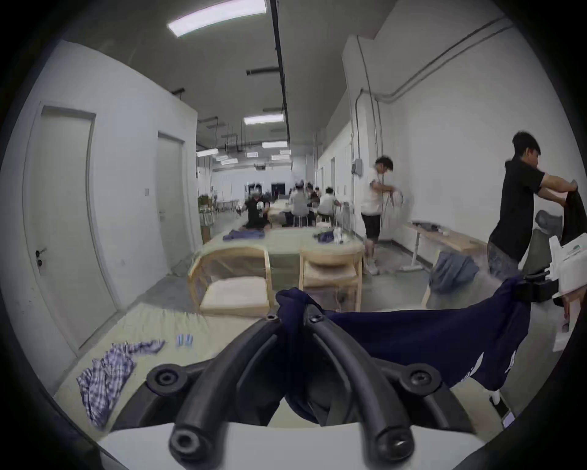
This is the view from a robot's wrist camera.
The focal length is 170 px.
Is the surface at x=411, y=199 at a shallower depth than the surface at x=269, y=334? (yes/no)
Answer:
No
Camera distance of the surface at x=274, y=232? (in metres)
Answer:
2.71 m
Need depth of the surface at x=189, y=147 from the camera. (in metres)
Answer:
2.76 m
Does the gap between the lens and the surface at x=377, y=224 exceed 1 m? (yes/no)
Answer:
Yes
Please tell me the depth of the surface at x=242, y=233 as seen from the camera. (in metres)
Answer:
2.55 m
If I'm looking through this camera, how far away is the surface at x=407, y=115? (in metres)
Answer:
2.21 m
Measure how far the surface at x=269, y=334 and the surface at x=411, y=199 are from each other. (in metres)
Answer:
3.42 m
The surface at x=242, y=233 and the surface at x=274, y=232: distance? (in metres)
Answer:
0.50 m
